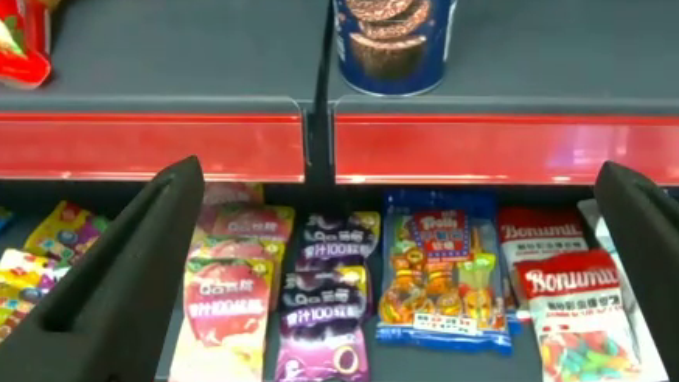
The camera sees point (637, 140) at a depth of 27 cm.
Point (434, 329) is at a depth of 58 cm.
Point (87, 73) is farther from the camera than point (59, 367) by 24 cm.
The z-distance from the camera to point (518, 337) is 59 cm.
